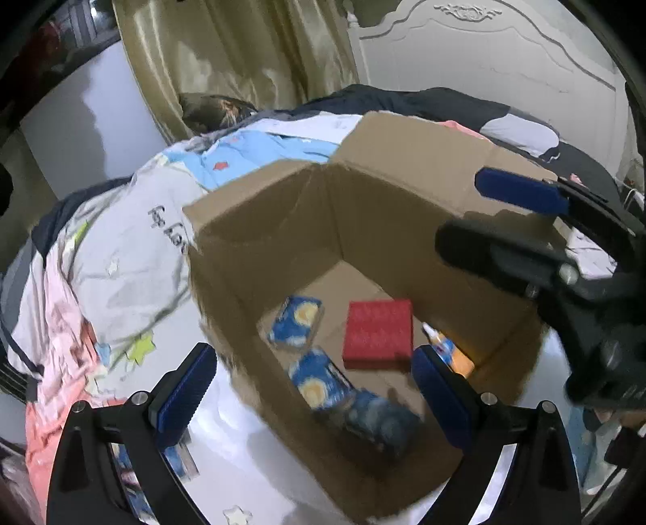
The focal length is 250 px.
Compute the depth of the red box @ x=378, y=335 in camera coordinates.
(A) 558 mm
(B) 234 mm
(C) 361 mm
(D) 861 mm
(B) 234 mm
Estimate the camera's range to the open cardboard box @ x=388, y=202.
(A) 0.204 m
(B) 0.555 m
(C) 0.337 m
(A) 0.204 m
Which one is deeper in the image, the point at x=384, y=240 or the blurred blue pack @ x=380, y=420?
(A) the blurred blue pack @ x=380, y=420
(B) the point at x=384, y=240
(B) the point at x=384, y=240
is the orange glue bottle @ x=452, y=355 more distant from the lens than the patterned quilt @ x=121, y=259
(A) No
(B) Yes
(A) No
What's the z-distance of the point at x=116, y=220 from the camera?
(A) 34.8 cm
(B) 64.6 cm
(A) 34.8 cm
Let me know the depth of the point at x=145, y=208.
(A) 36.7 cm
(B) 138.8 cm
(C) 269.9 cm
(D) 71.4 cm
(A) 36.7 cm
